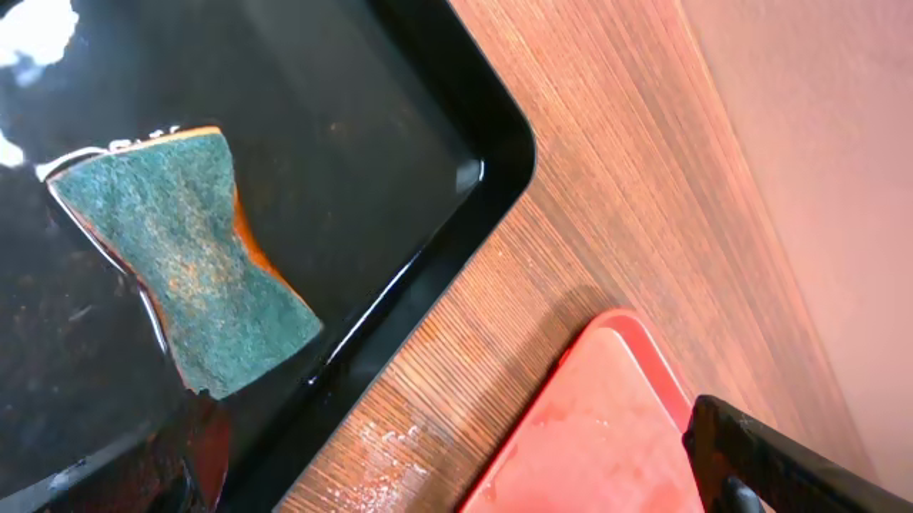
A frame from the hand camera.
gripper-frame offset to the glossy black tray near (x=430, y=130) = left by 1.4 cm, then up by 2.6 cm, then forward by 17.4 cm
hand-frame displacement to the waisted sponge = left by 8.9 cm, then up by 0.6 cm, then forward by 7.1 cm
